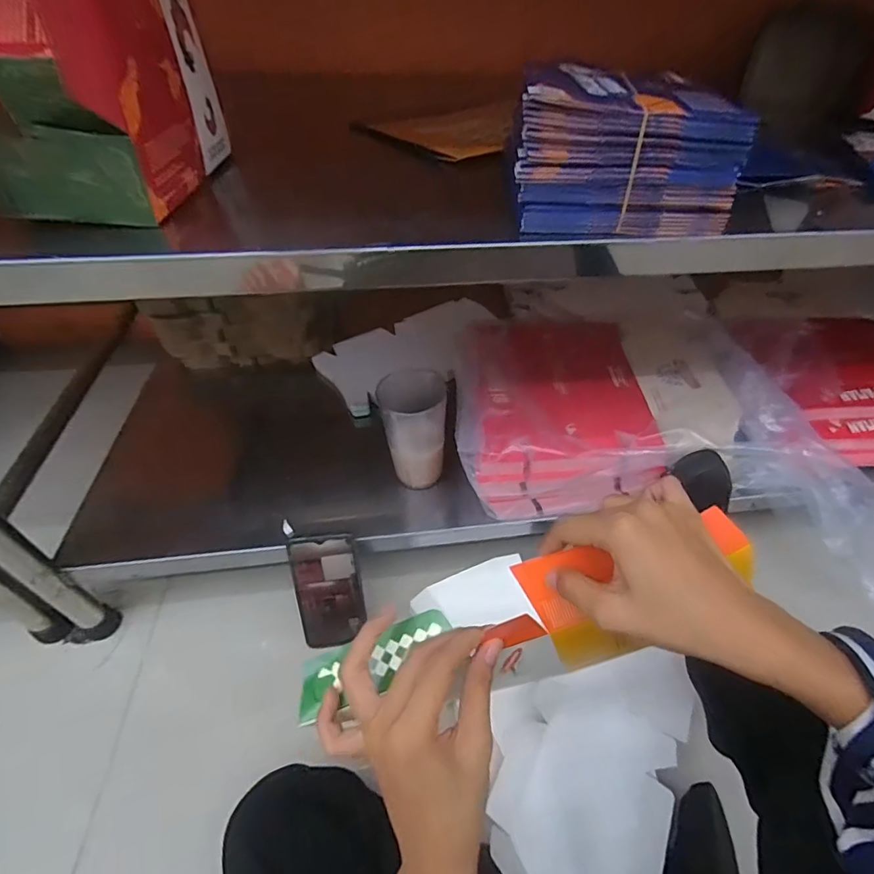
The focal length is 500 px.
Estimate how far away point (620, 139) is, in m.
0.35
